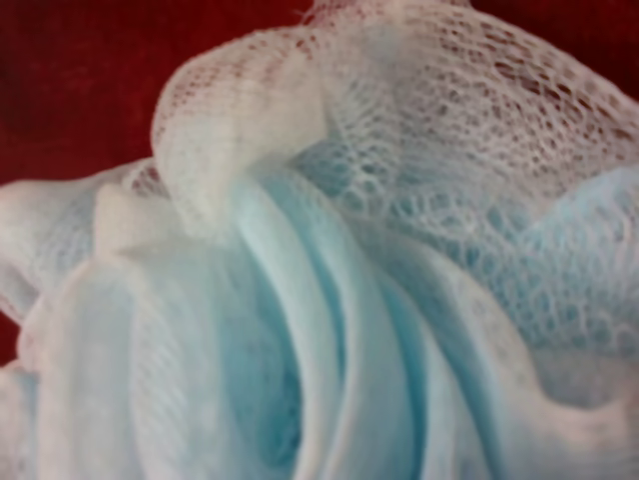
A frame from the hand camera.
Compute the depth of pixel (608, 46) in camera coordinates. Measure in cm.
About 12.0 centimetres from the camera.
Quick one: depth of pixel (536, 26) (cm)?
The camera is 12.0 centimetres from pixel (536, 26).
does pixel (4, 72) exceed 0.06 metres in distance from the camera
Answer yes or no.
yes
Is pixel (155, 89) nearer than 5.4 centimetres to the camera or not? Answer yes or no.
no
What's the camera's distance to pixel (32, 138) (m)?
Looks like 0.138 metres.
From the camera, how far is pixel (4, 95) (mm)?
Roughly 135 millimetres from the viewpoint.
